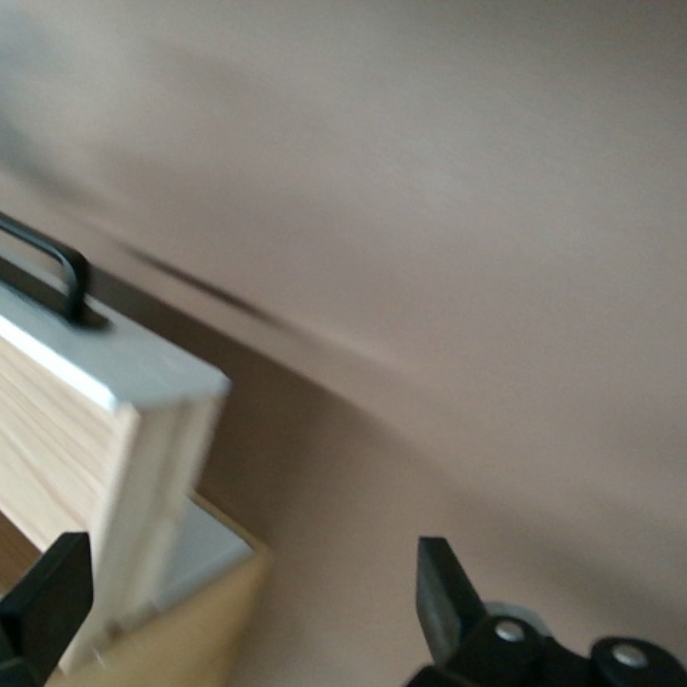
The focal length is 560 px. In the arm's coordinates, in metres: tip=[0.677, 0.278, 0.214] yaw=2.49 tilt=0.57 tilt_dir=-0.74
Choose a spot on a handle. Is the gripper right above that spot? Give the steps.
Handle: pixel (78, 272)
Going straight down, the gripper lands at: (457, 422)
Offset right in the image ≈ -0.187 m
Offset up in the image ≈ 0.092 m
Image right, in the arm's axes = (cos(yaw), sin(yaw)) = (cos(2.49), sin(2.49)) = (-0.795, 0.606)
Image up, in the arm's axes = (-sin(yaw), cos(yaw)) = (-0.606, -0.795)
Move = offset right × image right + offset up × image up = -0.187 × (-0.795, 0.606) + 0.092 × (-0.606, -0.795) = (0.093, -0.186) m
Goal = tip + move = (0.677, 0.278) + (0.093, -0.186) = (0.770, 0.092) m
Distance to move = √(0.093² + (-0.186)²) = 0.208 m
Lined up (within 0.02 m)? 0.208 ≥ 0.02, so no
